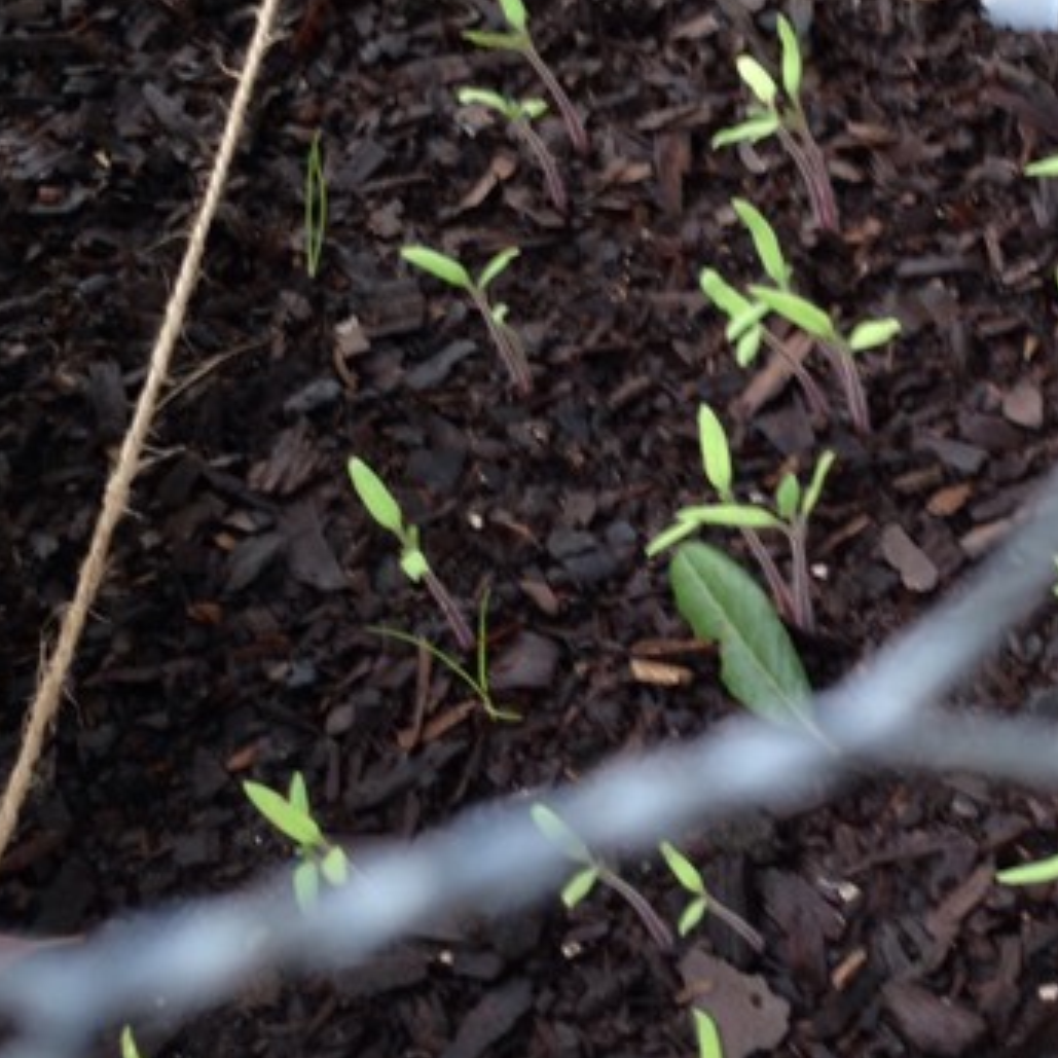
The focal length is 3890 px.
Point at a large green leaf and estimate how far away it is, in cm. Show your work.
Position in the image: (741, 633)
Opposite edges: (683, 547), (800, 720)
Apparent span = √((800 − 683)² + (720 − 547)²) = 209 px
True span ≈ 3.6 cm
Distance from the camera = focal length × true span / apparent span = 3890 × 3.6 / 209 = 67.0 cm
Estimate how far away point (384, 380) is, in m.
0.720
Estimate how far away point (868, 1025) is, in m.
0.647
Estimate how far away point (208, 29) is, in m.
0.767
